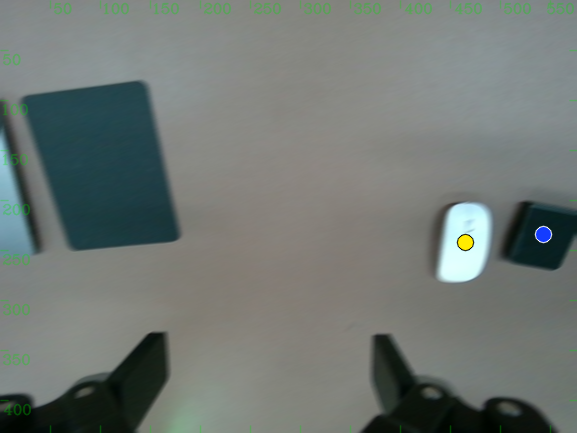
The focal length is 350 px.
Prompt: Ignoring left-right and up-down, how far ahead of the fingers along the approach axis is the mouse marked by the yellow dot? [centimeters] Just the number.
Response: 28.2

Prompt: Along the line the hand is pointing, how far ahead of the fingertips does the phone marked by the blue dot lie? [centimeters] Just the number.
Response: 29.1

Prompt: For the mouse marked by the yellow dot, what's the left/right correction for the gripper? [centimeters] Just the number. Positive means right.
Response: 23.2

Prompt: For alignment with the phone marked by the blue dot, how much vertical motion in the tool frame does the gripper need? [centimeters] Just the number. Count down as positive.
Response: -1.8

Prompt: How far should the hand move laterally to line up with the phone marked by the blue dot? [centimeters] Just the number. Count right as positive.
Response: 33.9

